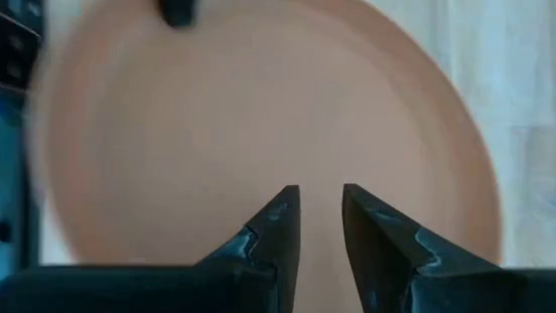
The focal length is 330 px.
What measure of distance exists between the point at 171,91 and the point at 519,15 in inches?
11.76

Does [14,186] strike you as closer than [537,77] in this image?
Yes

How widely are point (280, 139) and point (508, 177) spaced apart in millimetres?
194

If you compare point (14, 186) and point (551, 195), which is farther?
point (551, 195)

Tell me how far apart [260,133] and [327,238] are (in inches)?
3.74

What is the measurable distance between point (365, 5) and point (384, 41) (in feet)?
0.109

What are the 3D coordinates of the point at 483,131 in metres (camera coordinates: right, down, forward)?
(0.172, -0.021, 0.265)

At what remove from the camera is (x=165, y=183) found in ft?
0.786

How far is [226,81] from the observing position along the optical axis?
0.245m

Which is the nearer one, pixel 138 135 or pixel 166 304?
pixel 166 304

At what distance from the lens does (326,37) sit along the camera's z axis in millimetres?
254

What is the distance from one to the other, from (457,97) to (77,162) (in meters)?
0.297

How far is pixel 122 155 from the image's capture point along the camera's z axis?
0.237 m

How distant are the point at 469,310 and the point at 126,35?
0.858 ft

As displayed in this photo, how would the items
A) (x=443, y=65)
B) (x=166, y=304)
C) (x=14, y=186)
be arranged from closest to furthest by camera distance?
(x=166, y=304) < (x=14, y=186) < (x=443, y=65)

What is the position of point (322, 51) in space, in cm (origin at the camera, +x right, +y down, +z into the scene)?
(3.5, -8.3, 25.4)

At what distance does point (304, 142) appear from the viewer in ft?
0.821

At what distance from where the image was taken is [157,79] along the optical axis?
240 mm

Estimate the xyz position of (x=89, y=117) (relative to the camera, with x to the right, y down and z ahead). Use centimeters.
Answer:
(-13.4, -2.8, 23.5)

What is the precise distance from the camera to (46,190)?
0.760 ft

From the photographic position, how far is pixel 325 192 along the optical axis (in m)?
0.251

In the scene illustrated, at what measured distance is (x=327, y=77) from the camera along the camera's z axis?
253mm

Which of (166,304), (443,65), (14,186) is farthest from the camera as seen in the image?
(443,65)
